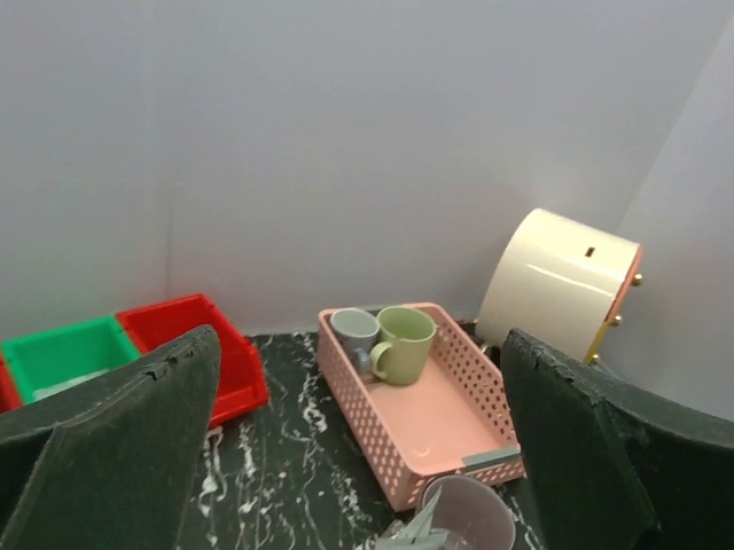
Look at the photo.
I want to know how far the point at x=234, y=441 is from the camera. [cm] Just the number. 58.7
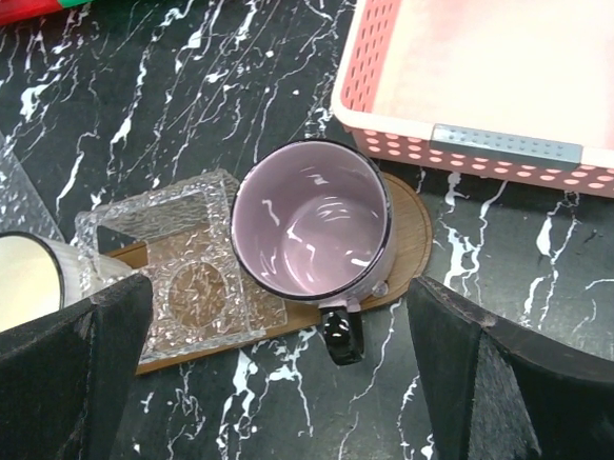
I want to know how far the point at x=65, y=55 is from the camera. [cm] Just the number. 46.8
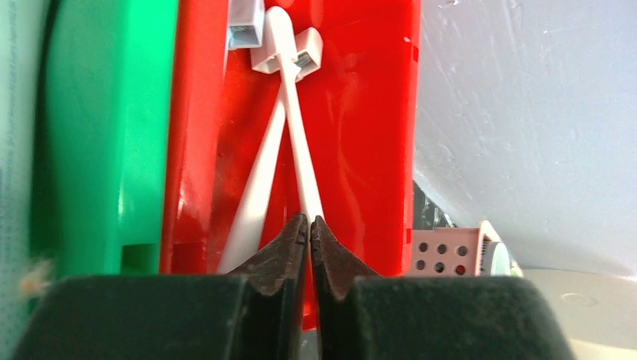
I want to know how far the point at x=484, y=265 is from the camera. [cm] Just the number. 23.6
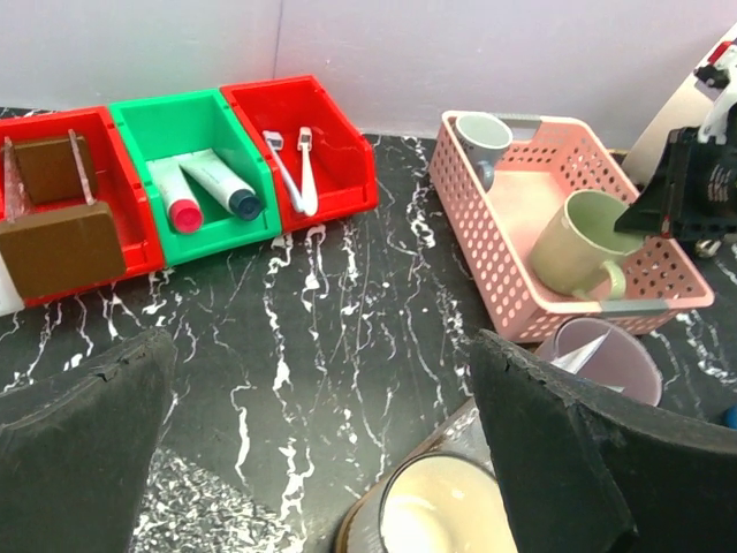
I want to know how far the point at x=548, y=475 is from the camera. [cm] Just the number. 10.0
